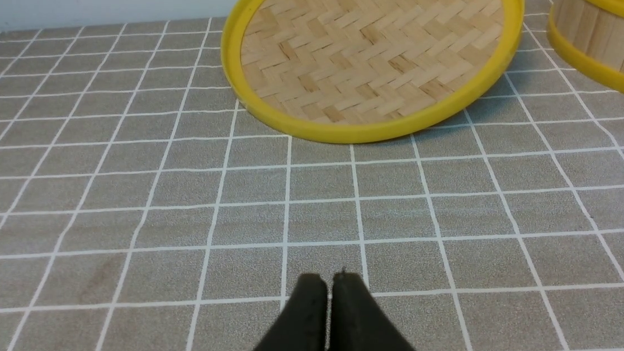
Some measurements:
The range from the camera to the surface at (84, 164) is 385 mm.
The depth of the surface at (236, 129) is 409 mm.
Relative to the camera, the surface at (549, 312) sits at a depth of 264 mm.
The photo places the surface at (78, 299) at a depth of 288 mm.
